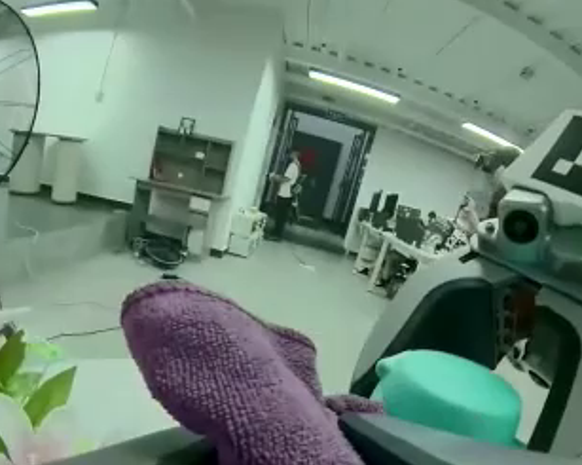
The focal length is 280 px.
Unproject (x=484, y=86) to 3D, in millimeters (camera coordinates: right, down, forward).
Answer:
(2367, -1887, 3037)

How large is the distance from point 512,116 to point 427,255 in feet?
9.403

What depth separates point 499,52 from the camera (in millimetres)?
2287

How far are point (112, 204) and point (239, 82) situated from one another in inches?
81.50

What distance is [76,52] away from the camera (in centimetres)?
291.1

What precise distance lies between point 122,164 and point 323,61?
2.920m

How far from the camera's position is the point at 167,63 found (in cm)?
301.6

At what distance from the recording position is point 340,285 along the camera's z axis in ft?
11.328

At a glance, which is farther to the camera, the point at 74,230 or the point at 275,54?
the point at 275,54

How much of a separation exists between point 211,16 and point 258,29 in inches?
22.84

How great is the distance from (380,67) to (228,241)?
3.110 m

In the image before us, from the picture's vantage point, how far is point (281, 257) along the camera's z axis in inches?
158.41

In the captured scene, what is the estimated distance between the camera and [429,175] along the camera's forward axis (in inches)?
206.25

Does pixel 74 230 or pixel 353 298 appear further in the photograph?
pixel 353 298

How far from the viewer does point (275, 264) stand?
11.939ft

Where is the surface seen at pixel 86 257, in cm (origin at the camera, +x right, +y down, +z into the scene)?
(-190.1, 18.4, 234.7)

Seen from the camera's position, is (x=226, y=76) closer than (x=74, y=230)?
No

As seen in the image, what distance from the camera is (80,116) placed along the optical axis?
3042 mm

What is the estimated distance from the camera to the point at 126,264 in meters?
2.422

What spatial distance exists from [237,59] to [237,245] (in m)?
2.196

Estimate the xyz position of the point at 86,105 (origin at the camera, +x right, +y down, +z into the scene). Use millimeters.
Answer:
(-2488, -1621, 3025)
